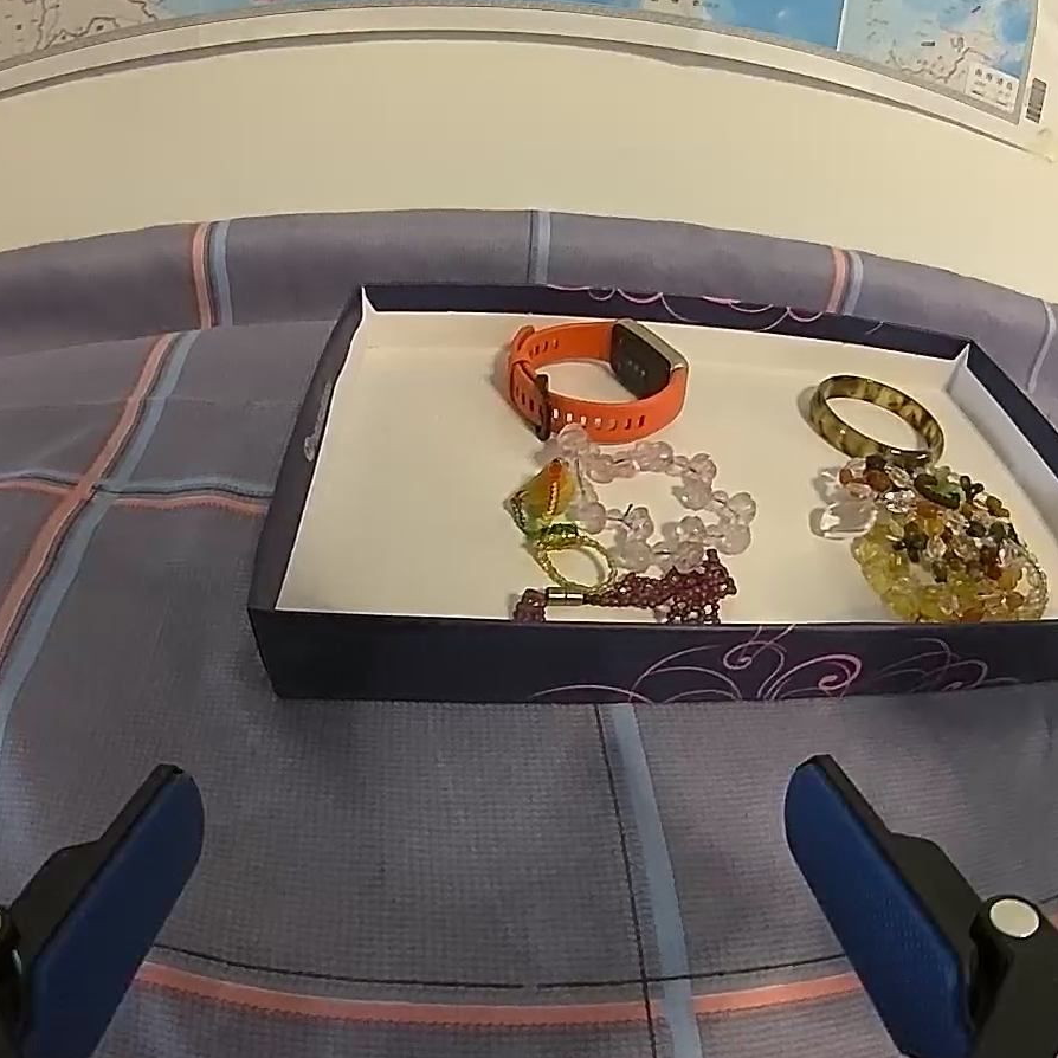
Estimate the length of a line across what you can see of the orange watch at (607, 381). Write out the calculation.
Physical span ≈ 6.5 cm
Edge pixels: (505, 381), (685, 381)
Span in the image = 685 − 505 = 180 px
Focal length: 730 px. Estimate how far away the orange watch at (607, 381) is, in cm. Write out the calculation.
Depth = focal length × physical span ÷ span in the image = 730 × 6.5 ÷ 180 = 26.4 cm
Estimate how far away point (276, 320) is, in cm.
34.6
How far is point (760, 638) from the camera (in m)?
0.159
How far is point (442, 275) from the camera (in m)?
0.337
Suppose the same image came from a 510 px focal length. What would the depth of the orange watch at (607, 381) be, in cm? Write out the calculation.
Depth = focal length × physical span ÷ span in the image = 510 × 6.5 ÷ 180 = 18.4 cm
